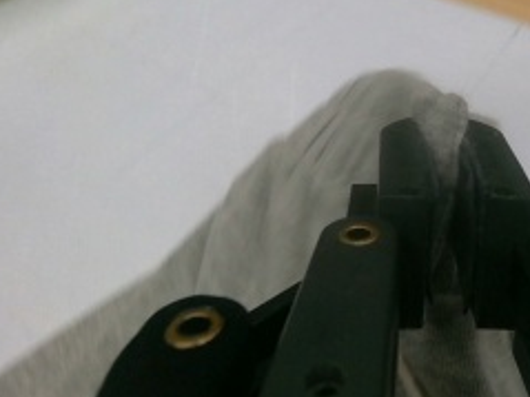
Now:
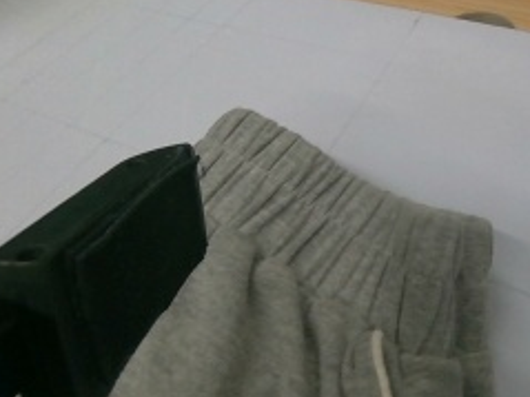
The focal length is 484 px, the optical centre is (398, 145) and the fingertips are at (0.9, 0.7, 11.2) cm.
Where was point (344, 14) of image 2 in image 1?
[446, 14]
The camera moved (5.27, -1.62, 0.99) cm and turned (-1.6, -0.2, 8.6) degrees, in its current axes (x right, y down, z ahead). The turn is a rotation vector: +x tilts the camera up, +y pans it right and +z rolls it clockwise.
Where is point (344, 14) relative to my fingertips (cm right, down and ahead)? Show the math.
Match in image 1: (446, 14)
Lens distortion: small
Corrected for the turn = (446, 14) rotated by (1.6, 0.2, -8.6) degrees = (427, -7)
Parallax in x = 427 - 344 = 83 px
Pixels from centre = 427 - 398 = 29 px
Depth = (focal length · move right - pixels from centre · move ahead) / parallax = (484 · 5.27 - 29 · 0.99) / 83 = (2550.68 - 28.71) / 83 = 2521.97 / 83 = 30.4 cm
Right of the camera = (x - centre x) · depth / focal length = (344 - 398) · 30.4 / 484 = -3.4 cm
Down from the camera = (y - centre y) · depth / focal length = (14 - 145) · 30.4 / 484 = -8.2 cm
From the fingertips = (right, down, depth) - fingertips = (-3.4, -8.2, 30.4) - (0.9, 0.7, 11.2) = (-4.3, -8.9, 19.2) cm
Between the fingers? no
